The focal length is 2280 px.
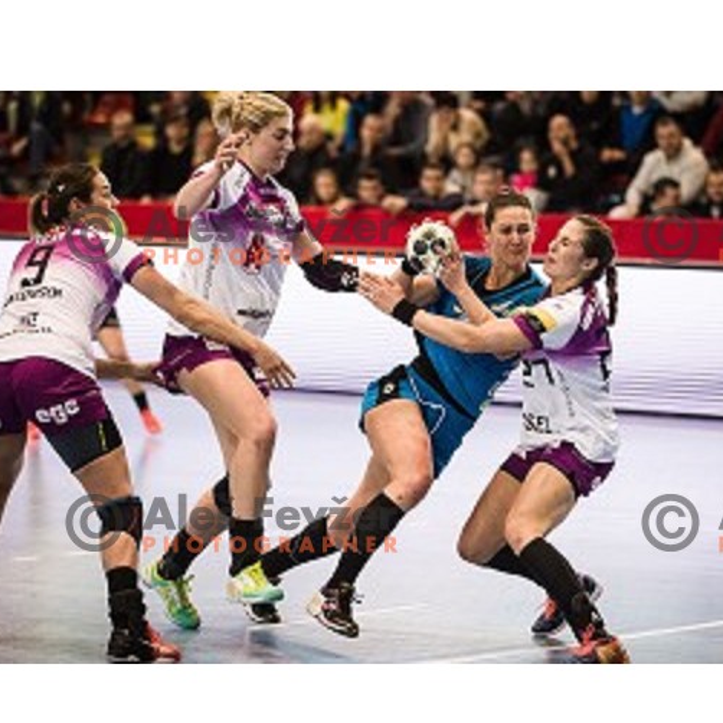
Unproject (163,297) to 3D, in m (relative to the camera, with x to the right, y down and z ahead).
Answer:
(-0.67, -0.22, 7.68)

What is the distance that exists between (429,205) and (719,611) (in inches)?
269

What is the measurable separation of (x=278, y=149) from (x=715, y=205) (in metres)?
7.00

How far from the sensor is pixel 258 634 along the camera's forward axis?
27.3 feet

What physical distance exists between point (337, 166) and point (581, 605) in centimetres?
859

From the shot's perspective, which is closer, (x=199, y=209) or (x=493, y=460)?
(x=199, y=209)

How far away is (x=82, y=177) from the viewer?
7.86 meters

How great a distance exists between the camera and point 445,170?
16053 millimetres

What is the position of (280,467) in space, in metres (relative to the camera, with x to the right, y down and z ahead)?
(-0.44, 0.58, 12.40)

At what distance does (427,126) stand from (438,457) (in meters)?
8.53

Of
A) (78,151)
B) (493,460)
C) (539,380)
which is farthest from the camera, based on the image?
(78,151)

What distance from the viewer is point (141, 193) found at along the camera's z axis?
48.6 ft

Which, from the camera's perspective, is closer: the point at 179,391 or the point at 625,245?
the point at 179,391

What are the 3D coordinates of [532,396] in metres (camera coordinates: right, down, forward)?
(0.60, 0.12, 8.00)

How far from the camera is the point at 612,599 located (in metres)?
9.07

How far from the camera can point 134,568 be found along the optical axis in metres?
7.77

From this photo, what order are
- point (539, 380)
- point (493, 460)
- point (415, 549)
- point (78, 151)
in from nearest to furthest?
point (539, 380), point (415, 549), point (493, 460), point (78, 151)

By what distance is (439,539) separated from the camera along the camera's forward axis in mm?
10539

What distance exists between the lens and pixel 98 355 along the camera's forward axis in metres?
14.0

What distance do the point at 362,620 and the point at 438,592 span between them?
69cm

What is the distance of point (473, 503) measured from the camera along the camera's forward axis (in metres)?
11.5

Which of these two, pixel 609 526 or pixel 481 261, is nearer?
pixel 481 261

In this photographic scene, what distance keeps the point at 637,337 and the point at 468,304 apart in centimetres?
641
